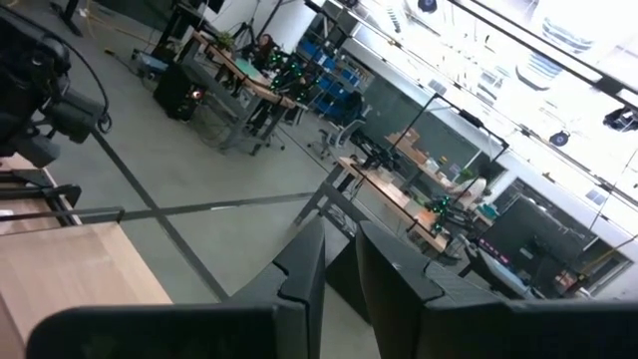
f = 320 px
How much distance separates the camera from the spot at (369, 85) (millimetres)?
Approx. 5021 mm
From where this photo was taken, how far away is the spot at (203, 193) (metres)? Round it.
Approx. 2.70 m
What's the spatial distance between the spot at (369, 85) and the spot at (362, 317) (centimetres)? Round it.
Approx. 352 cm
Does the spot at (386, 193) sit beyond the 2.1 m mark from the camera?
Yes
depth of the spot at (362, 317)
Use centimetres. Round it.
Approx. 265 cm
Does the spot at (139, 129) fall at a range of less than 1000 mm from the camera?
No
